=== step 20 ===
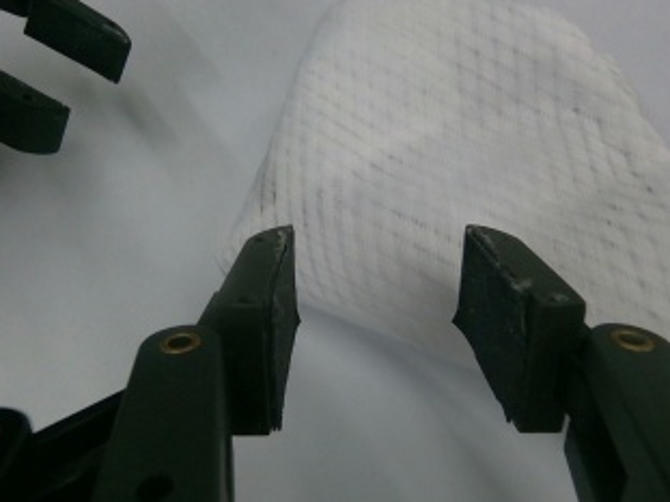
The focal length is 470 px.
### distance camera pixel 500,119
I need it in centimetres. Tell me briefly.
Approximately 18.7 cm.

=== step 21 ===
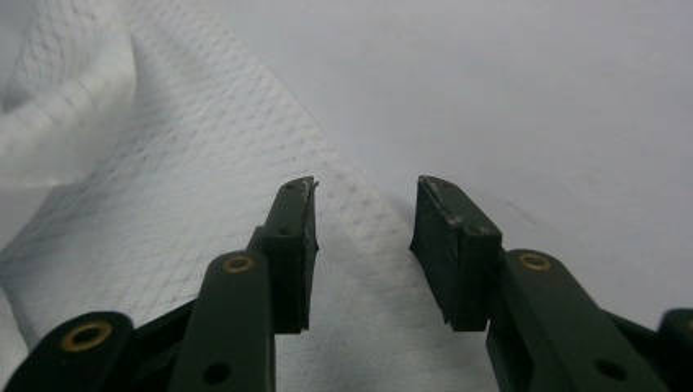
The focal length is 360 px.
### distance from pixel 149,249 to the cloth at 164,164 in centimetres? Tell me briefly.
4.3 cm or so.

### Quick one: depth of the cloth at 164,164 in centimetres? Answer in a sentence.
The cloth at 164,164 sits about 14.0 cm away.

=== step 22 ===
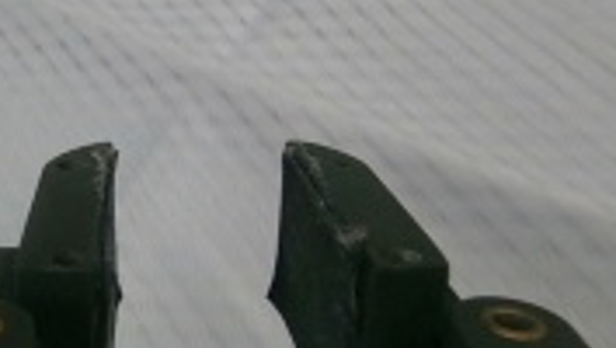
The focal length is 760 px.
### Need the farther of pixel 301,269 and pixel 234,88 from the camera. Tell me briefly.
Looks like pixel 234,88.

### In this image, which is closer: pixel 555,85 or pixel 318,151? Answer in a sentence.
Pixel 318,151 is nearer the lens.

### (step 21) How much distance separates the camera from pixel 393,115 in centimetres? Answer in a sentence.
Its depth is about 13.5 cm.

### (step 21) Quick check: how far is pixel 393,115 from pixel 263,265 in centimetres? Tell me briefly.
roughly 8.8 cm

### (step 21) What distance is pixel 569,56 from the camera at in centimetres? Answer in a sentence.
I'd say 13.5 cm.

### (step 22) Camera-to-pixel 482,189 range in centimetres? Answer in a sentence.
That's 16.7 cm.

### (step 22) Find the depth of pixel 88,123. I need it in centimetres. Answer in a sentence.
I'd estimate 18.1 cm.

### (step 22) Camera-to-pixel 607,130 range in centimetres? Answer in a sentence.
The camera is 17.3 cm from pixel 607,130.

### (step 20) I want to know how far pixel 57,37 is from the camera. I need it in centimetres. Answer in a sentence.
It's about 20.4 cm away.

